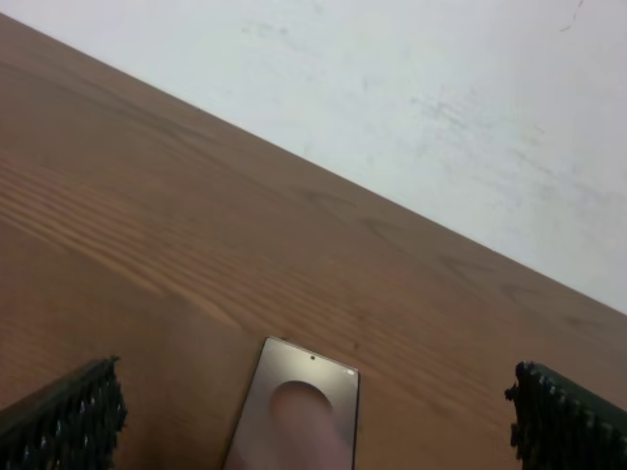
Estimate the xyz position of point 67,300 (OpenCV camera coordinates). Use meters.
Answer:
(-0.159, 0.043, 0.279)

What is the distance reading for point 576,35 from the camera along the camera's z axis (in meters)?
0.487

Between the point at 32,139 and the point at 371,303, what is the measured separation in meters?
0.351

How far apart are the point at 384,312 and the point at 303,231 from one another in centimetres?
12.4

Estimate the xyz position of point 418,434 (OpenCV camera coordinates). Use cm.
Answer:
(7.7, 14.6, 30.7)

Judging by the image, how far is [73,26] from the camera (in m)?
0.578

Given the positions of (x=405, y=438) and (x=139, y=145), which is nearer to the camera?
(x=405, y=438)

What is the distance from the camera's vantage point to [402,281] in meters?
0.463

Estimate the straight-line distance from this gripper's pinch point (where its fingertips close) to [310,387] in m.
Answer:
0.218

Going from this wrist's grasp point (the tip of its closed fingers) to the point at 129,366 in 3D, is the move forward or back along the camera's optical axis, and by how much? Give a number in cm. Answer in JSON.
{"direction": "forward", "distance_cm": 16.6}

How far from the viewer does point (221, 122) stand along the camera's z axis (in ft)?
1.965

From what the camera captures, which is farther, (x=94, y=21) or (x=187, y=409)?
(x=94, y=21)

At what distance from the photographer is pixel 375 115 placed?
570mm

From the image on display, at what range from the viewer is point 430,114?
55.8 centimetres

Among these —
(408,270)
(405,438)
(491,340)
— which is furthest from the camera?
(408,270)

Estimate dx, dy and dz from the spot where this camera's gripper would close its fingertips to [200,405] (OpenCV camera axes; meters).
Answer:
(-0.071, 0.070, 0.164)

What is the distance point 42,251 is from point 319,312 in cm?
21.4

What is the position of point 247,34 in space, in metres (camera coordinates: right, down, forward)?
(-0.084, -0.258, 0.547)

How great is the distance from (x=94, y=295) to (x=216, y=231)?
131mm

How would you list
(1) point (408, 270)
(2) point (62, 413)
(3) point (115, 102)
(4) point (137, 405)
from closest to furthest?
(2) point (62, 413) → (4) point (137, 405) → (1) point (408, 270) → (3) point (115, 102)

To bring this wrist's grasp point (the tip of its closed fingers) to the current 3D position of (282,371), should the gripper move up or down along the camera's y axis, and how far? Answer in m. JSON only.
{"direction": "down", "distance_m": 0.062}

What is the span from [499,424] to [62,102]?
53.9cm

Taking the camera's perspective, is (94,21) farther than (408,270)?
Yes

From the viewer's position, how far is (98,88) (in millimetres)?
532

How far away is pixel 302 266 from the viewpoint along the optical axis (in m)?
0.411

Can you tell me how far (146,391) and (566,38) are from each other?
568 mm

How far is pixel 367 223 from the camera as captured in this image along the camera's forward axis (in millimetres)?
538
